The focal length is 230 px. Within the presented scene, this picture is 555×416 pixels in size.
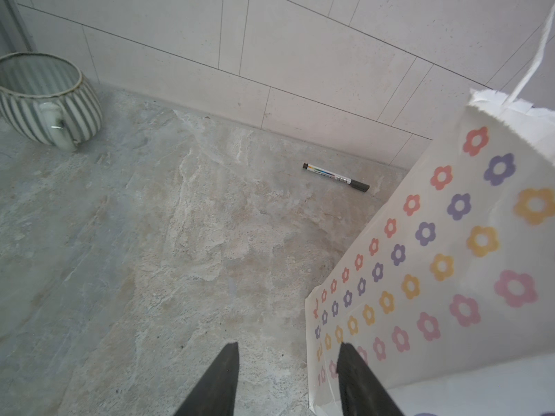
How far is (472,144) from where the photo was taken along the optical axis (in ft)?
0.411

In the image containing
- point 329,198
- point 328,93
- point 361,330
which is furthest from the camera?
point 328,93

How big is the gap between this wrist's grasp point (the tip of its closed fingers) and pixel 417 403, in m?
0.099

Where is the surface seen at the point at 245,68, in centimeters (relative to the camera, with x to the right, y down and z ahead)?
(-5.9, -24.2, 45.2)

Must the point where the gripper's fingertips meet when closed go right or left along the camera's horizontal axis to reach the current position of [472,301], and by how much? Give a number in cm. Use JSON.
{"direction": "right", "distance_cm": 9.2}

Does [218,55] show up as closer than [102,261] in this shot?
No

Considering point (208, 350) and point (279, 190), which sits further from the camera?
point (279, 190)

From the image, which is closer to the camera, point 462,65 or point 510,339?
point 510,339

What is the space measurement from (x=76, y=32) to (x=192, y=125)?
22.1 centimetres

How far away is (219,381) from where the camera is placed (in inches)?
2.67

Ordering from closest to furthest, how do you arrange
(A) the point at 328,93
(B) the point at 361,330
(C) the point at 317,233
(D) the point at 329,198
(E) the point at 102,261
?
(B) the point at 361,330 → (E) the point at 102,261 → (C) the point at 317,233 → (D) the point at 329,198 → (A) the point at 328,93

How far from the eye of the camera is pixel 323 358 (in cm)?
22.5

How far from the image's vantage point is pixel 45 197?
29.8cm

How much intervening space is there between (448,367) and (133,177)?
39.4 centimetres

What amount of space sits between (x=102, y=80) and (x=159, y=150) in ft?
0.701

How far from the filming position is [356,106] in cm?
49.6

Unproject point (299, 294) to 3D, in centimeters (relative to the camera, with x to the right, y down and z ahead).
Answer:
(2.9, 11.0, 30.7)

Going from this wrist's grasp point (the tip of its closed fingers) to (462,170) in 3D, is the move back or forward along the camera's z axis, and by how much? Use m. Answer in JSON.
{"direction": "forward", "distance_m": 0.036}

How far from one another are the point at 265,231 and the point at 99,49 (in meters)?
0.421

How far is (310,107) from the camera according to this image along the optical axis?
49.9 centimetres

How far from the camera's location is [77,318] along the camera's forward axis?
9.20 inches

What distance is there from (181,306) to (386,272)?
22.0 centimetres

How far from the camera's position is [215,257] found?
307mm

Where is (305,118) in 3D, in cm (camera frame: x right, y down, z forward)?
(6.2, -18.1, 51.8)

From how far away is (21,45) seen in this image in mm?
391

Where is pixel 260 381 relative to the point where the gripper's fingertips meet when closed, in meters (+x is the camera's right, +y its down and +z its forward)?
(-0.021, 0.117, 0.148)

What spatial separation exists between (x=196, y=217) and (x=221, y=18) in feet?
1.013
